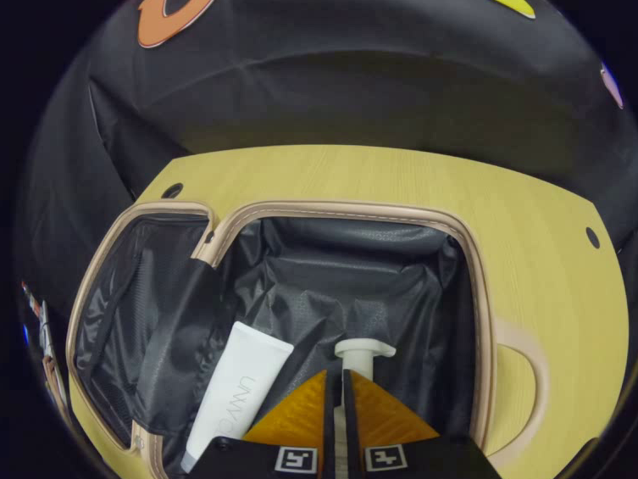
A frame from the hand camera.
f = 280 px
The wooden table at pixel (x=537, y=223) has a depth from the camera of 31 cm.
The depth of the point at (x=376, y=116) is 48 cm.
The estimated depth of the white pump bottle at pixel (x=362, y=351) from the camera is 15 cm.
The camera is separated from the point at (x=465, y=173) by 39 cm.
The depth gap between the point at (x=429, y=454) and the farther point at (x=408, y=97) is 39 cm.
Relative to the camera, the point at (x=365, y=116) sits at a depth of 48 cm.
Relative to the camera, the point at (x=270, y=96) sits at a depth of 44 cm.
